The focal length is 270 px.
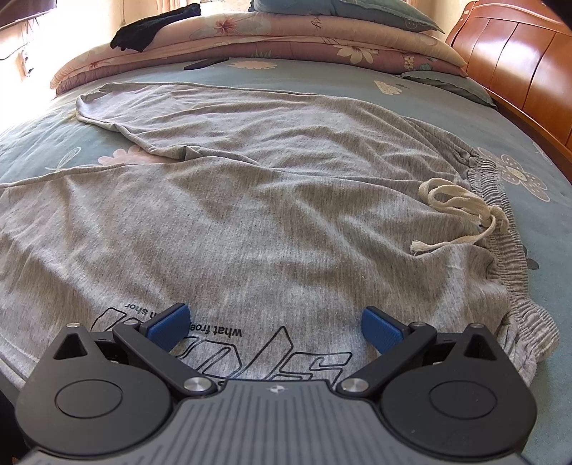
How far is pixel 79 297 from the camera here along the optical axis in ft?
0.464

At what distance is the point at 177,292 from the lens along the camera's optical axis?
15.3cm

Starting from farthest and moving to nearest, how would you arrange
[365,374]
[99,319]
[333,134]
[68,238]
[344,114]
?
1. [344,114]
2. [333,134]
3. [68,238]
4. [99,319]
5. [365,374]

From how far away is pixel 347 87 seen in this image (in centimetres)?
47.8

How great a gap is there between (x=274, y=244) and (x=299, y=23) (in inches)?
35.05

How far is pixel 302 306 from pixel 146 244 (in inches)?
4.63

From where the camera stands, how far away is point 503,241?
161 millimetres

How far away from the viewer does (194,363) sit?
123 mm

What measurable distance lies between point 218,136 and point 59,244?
0.221 m

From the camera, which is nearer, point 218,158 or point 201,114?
point 218,158

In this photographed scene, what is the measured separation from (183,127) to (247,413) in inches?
14.00

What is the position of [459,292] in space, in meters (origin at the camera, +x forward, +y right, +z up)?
(0.133, 0.110, -0.028)

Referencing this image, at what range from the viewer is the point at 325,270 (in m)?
0.163

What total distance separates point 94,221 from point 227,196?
0.126 meters

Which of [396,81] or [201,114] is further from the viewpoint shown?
[396,81]

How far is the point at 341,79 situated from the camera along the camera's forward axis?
21.07 inches

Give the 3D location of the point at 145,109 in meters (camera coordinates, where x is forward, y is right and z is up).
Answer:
(0.388, -0.236, 0.242)

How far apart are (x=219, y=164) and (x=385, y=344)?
7.72 inches

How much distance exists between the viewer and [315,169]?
0.794ft

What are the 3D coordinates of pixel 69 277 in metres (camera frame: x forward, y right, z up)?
(0.151, -0.152, -0.023)

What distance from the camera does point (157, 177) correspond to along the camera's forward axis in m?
0.235

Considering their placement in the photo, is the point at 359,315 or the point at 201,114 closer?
the point at 359,315

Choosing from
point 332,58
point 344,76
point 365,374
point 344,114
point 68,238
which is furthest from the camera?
point 332,58
